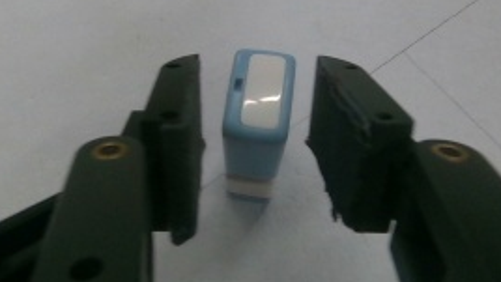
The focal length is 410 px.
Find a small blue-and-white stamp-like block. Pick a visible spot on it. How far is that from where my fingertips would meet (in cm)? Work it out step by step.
Where the fingertips would meet: at (248, 111), depth ≈ 10.8 cm
Small blue-and-white stamp-like block: at (255, 126), depth ≈ 8.5 cm
Forward = object depth - fingertip depth = 8.5 - 10.8 = -2.3 cm
Right of the fingertips ≈ 0.1 cm
Down from the fingertips ≈ 0.4 cm
Distance = sqrt(forward^2 + right^2 + down^2) = sqrt((-2.3)^2 + 0.1^2 + 0.4^2) = 2.3 cm
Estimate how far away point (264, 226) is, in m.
0.14
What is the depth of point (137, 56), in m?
0.16
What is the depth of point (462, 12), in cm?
16.6
